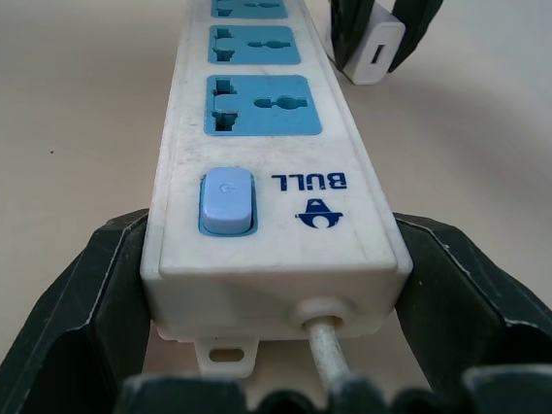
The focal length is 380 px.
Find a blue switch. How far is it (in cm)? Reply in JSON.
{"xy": [225, 200], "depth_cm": 7.7}
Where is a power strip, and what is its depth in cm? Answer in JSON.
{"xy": [267, 138], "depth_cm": 9.9}
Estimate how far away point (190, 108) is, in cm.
10.9
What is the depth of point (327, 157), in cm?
9.3
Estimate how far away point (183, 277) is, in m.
0.071
